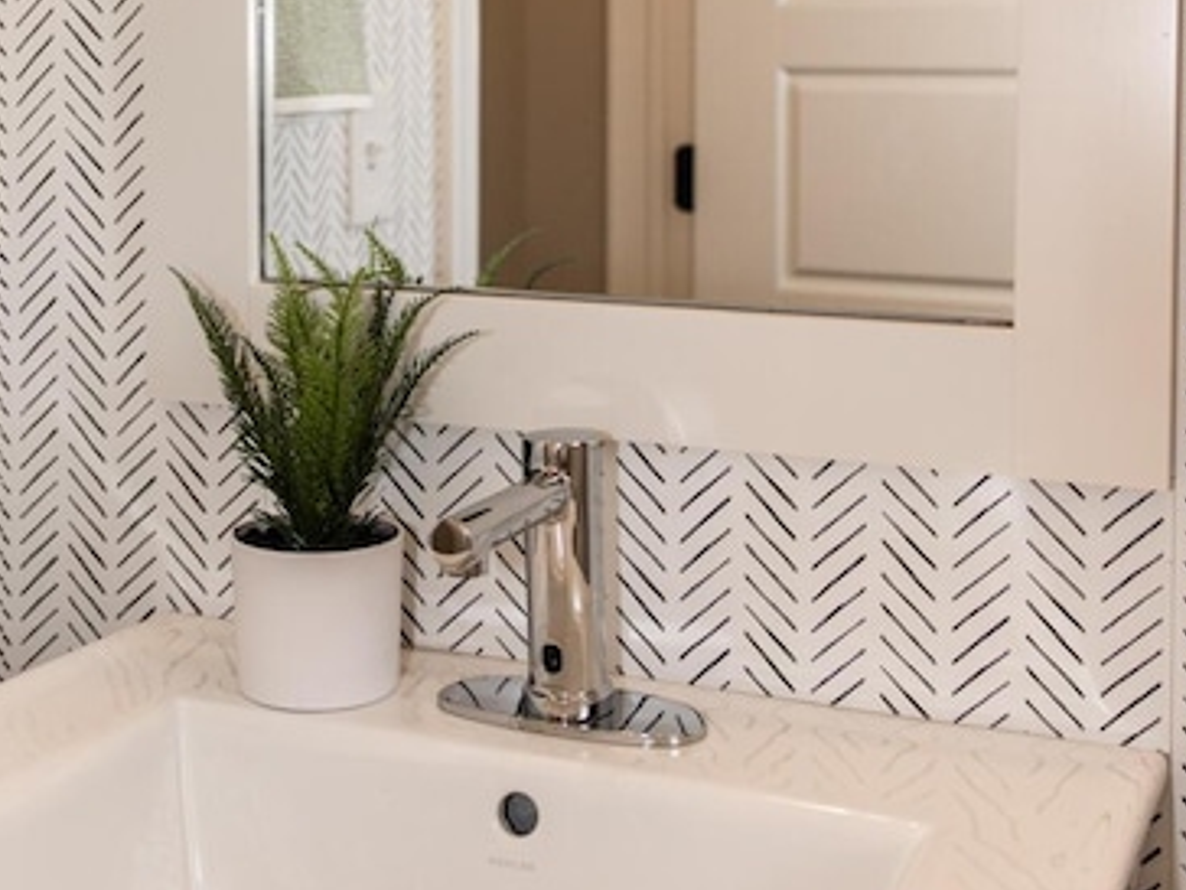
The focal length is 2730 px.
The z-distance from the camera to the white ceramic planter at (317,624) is 147 centimeters.
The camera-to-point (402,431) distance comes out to 159 centimeters.
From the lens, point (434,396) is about 158 centimeters away.
